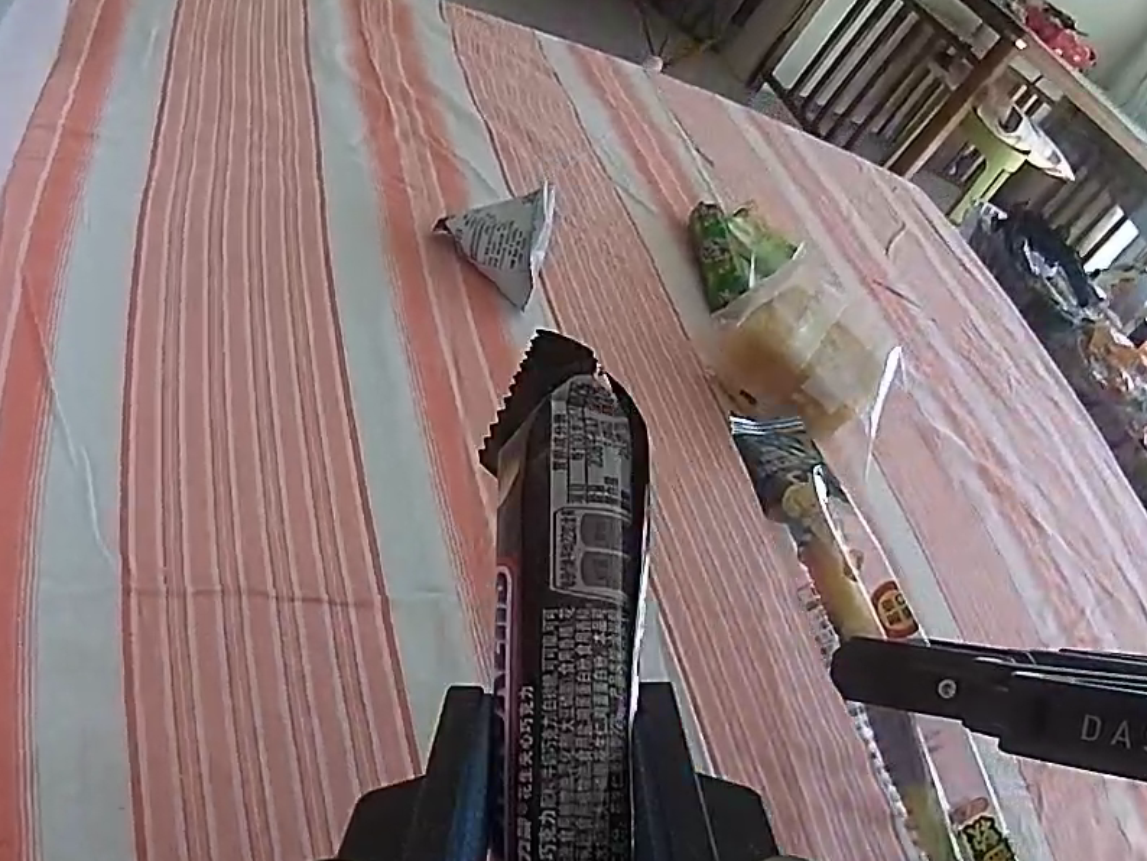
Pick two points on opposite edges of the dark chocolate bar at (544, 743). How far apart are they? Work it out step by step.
Real size ≈ 1.7 cm
Opposite edges: (496, 743), (629, 743)
Apparent size = 629 − 496 = 133 px
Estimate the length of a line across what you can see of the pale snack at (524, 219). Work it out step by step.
Real size ≈ 4.9 cm
Opposite edges: (479, 267), (552, 190)
Apparent size = √((552 − 479)² + (267 − 190)²) = 106 px
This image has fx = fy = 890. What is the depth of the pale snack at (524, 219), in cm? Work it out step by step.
Depth = focal length × real size ÷ apparent size = 890 × 4.9 ÷ 106 = 41.1 cm
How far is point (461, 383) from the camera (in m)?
0.355
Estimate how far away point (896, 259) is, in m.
0.698
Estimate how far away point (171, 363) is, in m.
0.291
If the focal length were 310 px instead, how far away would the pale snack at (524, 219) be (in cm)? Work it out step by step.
Depth = focal length × real size ÷ apparent size = 310 × 4.9 ÷ 106 = 14.3 cm
